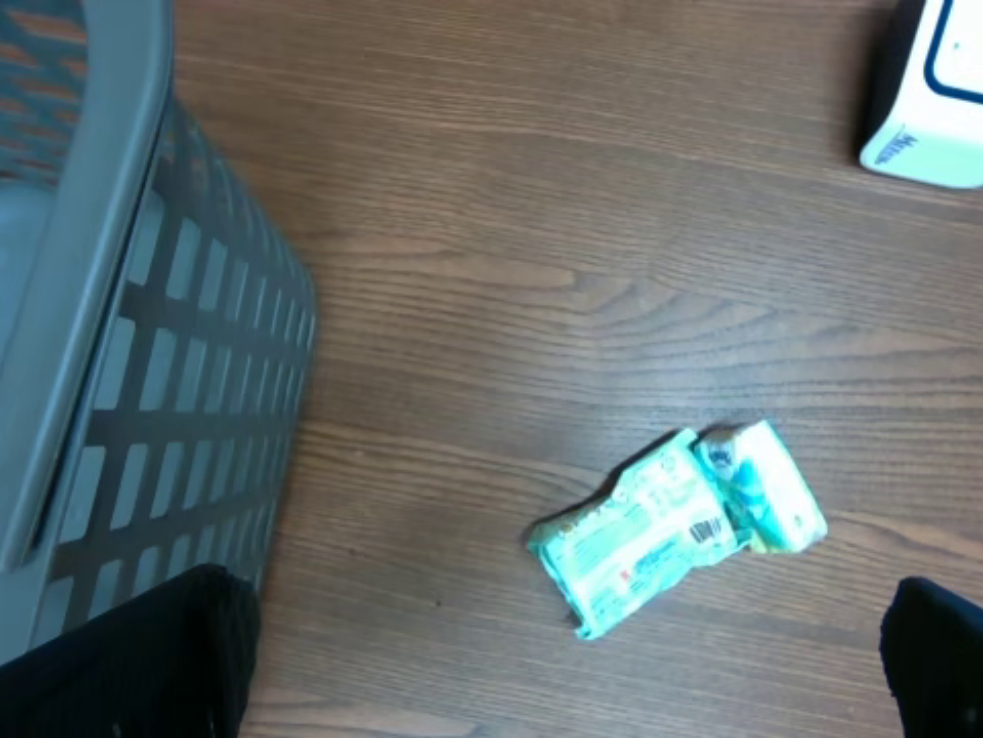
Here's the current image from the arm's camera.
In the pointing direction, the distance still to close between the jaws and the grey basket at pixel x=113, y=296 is 0.077 m.
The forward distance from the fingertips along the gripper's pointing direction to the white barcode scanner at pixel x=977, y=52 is 0.347 m.
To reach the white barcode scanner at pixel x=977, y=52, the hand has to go right.
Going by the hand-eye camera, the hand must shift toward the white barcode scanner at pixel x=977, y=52 up.
